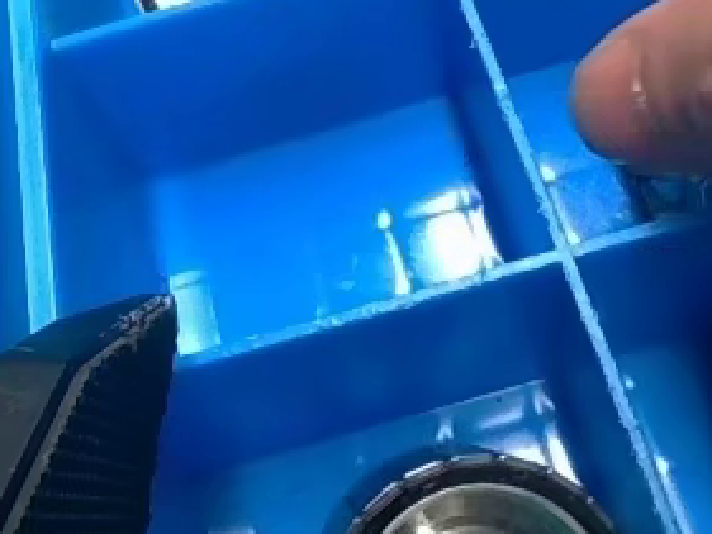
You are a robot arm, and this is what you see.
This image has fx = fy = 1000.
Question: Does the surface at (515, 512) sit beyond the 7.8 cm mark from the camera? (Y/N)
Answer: Y.

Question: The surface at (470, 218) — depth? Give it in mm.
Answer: Maybe 152 mm.

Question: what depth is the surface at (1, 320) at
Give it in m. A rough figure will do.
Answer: The surface at (1, 320) sits about 0.11 m away.

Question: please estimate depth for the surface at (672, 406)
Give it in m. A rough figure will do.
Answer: Roughly 0.14 m.

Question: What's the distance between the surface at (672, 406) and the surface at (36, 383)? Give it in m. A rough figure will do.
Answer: Roughly 0.09 m.

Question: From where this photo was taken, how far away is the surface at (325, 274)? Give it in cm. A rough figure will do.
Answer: Somewhere near 15 cm.

